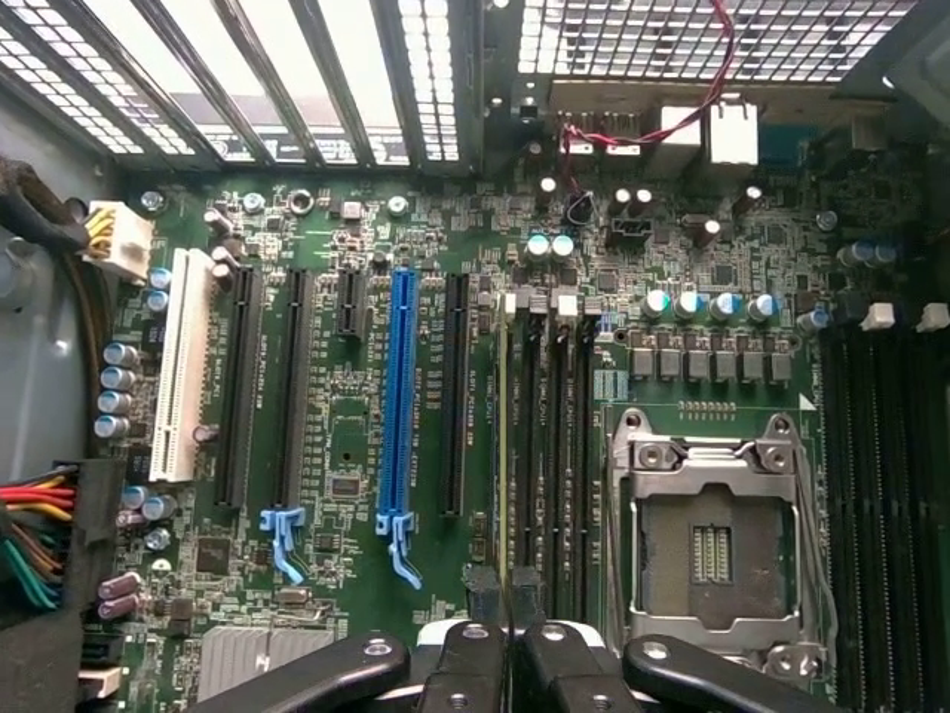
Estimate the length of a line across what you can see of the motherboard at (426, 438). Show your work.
Real size ≈ 27.2 cm
Edges: (108, 445), (823, 431)
Apparent size = √((823 - 108)² + (445 - 431)²) = 715 px
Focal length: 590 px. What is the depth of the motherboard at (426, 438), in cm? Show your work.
Distance = focal length · real size / apparent size = 590 · 27.2 / 715 = 22.4 cm
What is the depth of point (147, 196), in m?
0.235
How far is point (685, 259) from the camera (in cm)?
23.0
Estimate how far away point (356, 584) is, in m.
0.213
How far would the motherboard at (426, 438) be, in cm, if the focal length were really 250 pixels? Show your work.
Distance = focal length · real size / apparent size = 250 · 27.2 / 715 = 9.5 cm
